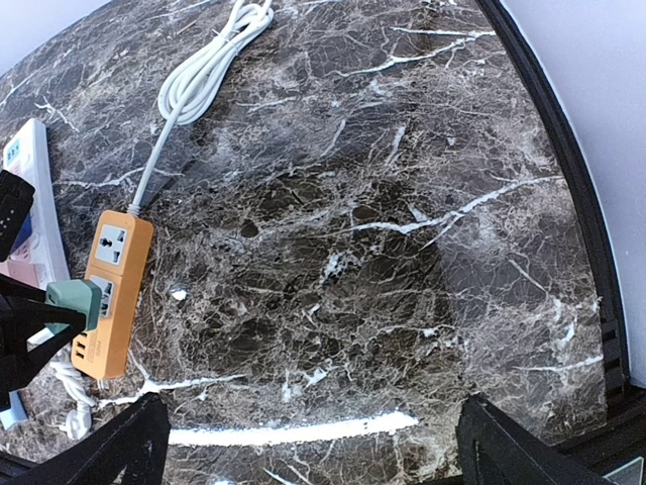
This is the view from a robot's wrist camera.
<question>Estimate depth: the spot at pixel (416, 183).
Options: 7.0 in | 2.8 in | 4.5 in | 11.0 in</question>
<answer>11.0 in</answer>
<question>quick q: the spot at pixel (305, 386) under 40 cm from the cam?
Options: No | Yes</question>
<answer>Yes</answer>
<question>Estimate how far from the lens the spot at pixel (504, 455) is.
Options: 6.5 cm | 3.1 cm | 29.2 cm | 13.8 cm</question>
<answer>6.5 cm</answer>
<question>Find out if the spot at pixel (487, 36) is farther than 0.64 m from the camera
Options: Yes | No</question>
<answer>No</answer>
